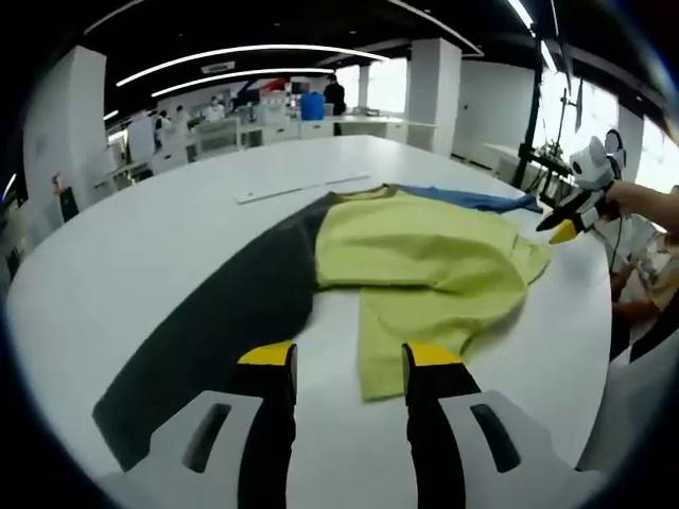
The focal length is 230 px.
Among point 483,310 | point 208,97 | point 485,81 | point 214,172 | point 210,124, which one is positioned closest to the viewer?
point 483,310

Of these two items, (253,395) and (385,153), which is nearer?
(253,395)

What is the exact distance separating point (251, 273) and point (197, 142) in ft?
7.100

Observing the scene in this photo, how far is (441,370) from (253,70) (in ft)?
21.462

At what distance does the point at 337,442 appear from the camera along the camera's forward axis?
0.342ft

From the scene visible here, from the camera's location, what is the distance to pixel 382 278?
0.217m

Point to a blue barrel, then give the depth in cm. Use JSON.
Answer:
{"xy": [312, 104], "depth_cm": 215.5}

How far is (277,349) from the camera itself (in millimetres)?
97

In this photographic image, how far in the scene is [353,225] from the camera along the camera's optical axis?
29.9cm

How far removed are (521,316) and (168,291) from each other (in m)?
0.396

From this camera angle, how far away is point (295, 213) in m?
0.333

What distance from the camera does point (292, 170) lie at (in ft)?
1.711

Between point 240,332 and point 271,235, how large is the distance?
146 millimetres

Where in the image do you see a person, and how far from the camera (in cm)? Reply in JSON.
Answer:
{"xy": [335, 95], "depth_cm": 339.1}

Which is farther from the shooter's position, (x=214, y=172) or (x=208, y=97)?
(x=208, y=97)

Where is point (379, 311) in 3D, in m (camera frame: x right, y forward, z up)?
(0.027, 0.193, -0.053)

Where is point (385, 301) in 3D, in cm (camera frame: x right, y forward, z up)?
(3.4, 20.1, -4.6)

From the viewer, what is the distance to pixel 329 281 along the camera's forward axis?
0.220 metres

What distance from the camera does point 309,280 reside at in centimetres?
22.2

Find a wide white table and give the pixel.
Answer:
(126, 243)
